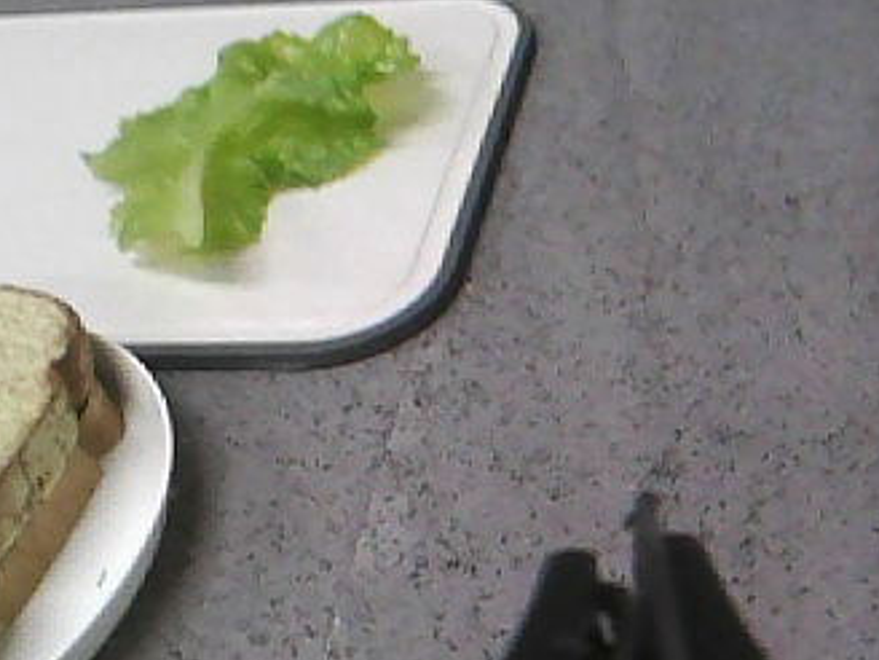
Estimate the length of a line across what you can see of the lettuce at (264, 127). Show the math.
Real size ≈ 13.7 cm
Edges: (117, 233), (399, 32)
Size in pixels = sqrt((399 - 117)^2 + (233 - 32)^2) = 346 px
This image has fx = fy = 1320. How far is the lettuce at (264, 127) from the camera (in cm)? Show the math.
Distance = focal length * real size / size in pixels = 1320 * 13.7 / 346 = 52.3 cm
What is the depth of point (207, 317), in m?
0.45
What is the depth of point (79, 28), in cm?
62.4
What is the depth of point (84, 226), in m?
0.50
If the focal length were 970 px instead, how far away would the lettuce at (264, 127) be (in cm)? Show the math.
Distance = focal length * real size / size in pixels = 970 * 13.7 / 346 = 38.4 cm
